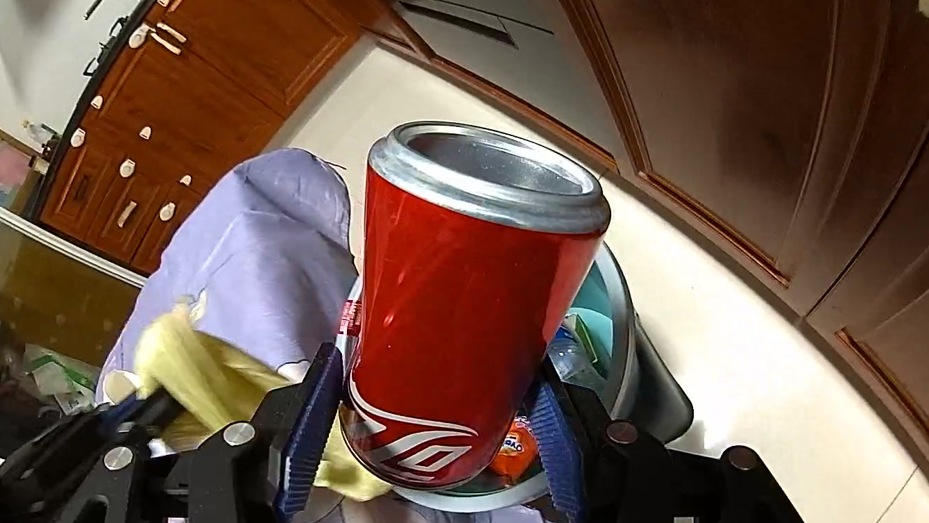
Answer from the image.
What's the minimum gripper opening that fits around the red can, in centimeters? Reply in plain English.
Answer: The breadth of the red can is about 4.4 centimeters.
How far does the camera sit from the red can, in centimeters? Reply in plain English.
Answer: The distance between the lens and the red can is 7.3 centimeters.
